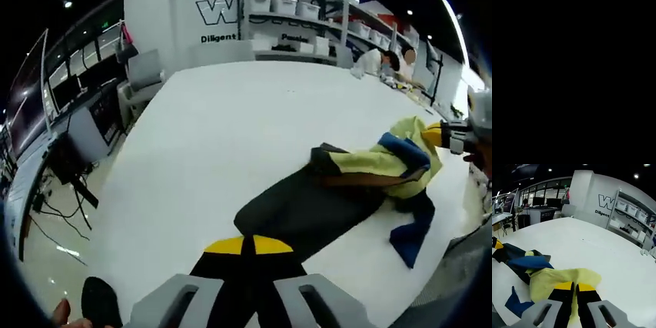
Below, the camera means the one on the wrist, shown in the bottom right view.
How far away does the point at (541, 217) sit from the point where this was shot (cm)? 183.0 cm.
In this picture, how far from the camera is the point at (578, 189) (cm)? 189.2 cm.
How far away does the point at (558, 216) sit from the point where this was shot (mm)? 2184 mm.
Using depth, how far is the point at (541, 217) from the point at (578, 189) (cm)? 155.8 cm.
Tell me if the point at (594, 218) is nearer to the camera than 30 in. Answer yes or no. No.
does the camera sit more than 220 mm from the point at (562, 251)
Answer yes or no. Yes.
